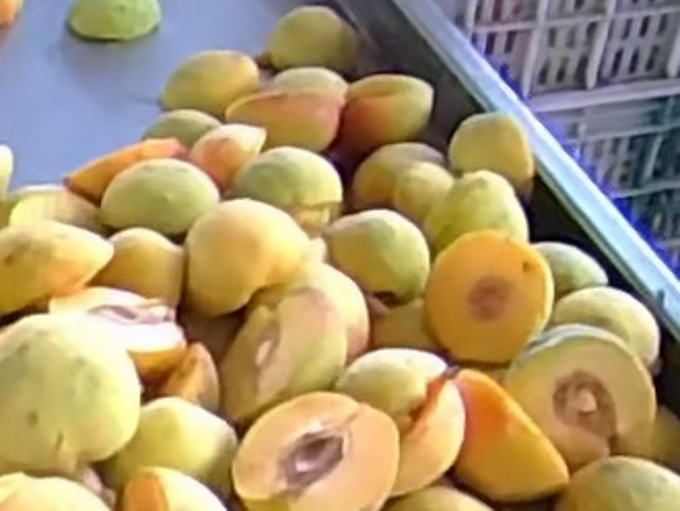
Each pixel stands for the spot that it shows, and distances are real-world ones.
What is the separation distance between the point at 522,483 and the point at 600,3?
26.06 inches

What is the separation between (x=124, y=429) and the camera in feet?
1.66

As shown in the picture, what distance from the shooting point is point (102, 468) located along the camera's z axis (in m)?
0.51

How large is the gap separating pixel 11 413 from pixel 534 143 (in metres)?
0.37

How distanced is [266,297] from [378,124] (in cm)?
21.2

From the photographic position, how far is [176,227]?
2.111 feet

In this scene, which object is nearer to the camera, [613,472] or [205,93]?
[613,472]

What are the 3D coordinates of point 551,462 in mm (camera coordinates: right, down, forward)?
(87, 85, 554)

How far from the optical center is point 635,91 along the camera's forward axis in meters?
1.22

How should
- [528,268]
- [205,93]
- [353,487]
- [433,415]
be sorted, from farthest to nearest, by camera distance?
[205,93]
[528,268]
[433,415]
[353,487]

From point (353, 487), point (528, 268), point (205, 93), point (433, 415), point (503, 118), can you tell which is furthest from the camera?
point (205, 93)

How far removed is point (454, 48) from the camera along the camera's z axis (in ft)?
2.73

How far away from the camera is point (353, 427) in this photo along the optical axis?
1.664 ft

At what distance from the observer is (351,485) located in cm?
49.1

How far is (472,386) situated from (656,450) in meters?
0.10

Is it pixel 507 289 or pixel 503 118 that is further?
pixel 503 118

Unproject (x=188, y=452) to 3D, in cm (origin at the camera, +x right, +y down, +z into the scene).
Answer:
(-5.8, 7.5, 51.0)

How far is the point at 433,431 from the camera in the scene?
538 millimetres

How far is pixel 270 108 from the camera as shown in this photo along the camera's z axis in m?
0.76

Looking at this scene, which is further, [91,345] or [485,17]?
[485,17]

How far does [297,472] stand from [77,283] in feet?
0.49

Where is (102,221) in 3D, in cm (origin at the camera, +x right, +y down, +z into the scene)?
(-12.1, -1.7, 66.2)
